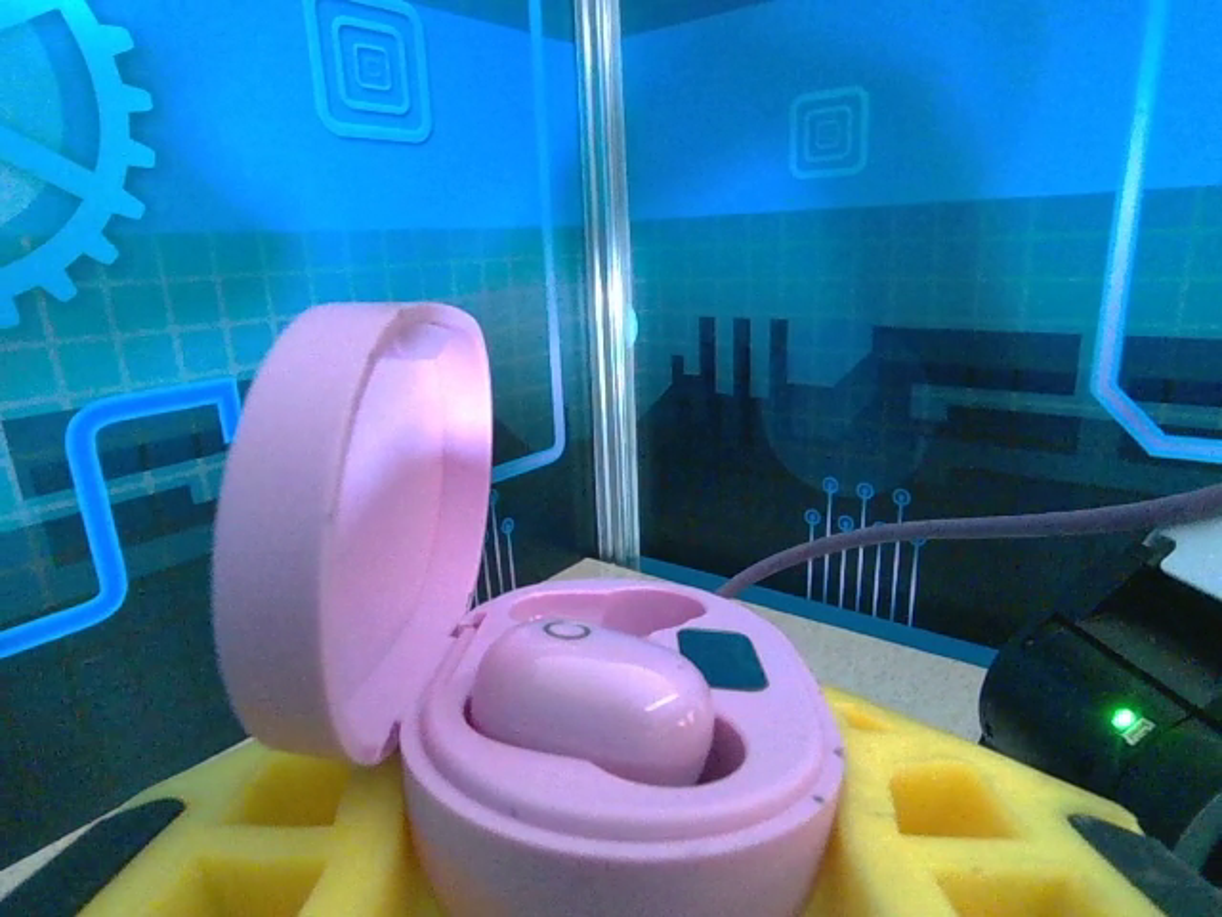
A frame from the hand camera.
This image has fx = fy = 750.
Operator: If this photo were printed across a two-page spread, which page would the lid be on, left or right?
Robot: Left.
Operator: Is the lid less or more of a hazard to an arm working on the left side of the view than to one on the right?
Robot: More.
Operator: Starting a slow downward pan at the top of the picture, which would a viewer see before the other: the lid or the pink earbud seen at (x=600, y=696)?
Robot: The lid.
